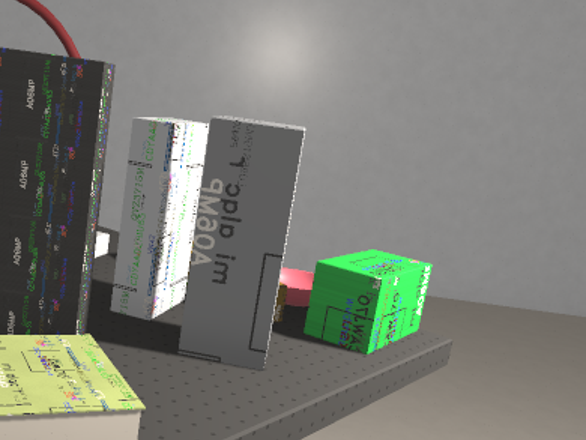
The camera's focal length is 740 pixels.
Query: Tell me: the point at (32, 210) or the point at (151, 129), which is nearer the camera?
Result: The point at (32, 210).
Query: What's the spatial distance between the point at (251, 352) and the point at (260, 331)?
Result: About 1.9 cm.
Query: Who's closer to the camera, the point at (75, 350) or the point at (251, 352)?
Result: The point at (75, 350).
